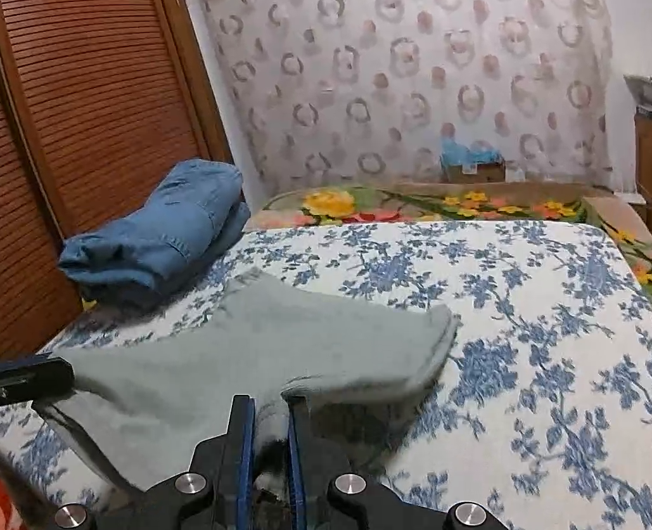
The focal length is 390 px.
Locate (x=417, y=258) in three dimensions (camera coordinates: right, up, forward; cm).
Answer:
(10.5, 0.8, 45.7)

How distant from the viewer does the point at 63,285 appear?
35.67 inches

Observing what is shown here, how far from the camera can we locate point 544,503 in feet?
0.58

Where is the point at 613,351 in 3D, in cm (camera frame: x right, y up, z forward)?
(23.7, -5.9, 26.4)

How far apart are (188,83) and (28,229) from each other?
0.89 metres

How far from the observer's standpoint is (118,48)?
1073mm

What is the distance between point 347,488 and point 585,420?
0.752 feet

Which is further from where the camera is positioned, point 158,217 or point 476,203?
point 476,203

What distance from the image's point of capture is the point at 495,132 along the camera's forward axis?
78.51 inches

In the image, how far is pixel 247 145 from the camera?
2.53 m

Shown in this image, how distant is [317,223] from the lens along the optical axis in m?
1.41

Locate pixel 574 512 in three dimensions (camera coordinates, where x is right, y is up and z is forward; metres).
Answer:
(0.146, -0.128, 0.164)

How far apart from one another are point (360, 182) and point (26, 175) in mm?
1877

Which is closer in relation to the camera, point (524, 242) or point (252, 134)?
point (524, 242)

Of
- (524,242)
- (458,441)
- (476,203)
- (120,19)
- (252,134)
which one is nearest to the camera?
(458,441)

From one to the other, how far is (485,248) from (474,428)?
10.37 inches

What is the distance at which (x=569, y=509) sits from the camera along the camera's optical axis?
166 mm

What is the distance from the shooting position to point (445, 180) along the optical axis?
2.08m

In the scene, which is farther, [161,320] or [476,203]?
[476,203]

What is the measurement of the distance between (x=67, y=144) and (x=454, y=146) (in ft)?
6.11

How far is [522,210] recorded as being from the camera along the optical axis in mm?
1312

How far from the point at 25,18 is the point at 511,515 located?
133.8 cm

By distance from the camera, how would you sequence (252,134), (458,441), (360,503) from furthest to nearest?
(252,134)
(458,441)
(360,503)
